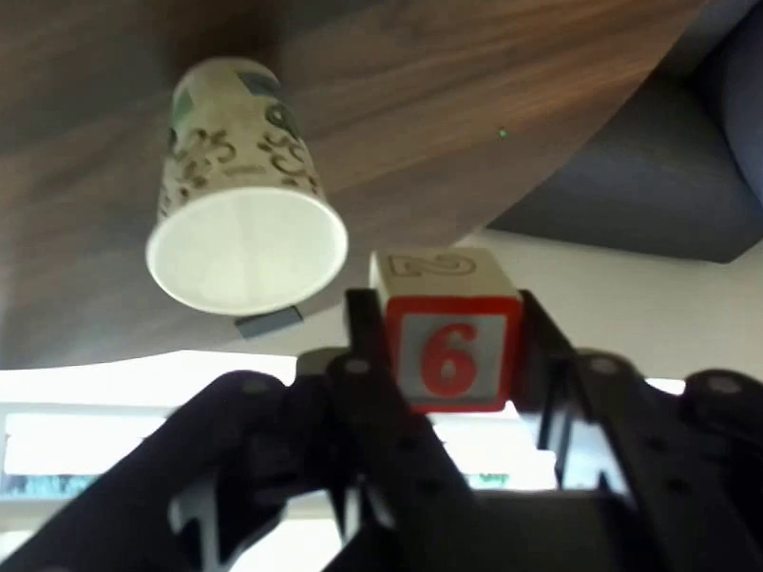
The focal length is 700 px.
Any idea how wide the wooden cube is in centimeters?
2.9 centimetres
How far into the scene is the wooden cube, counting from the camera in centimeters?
14.7 centimetres
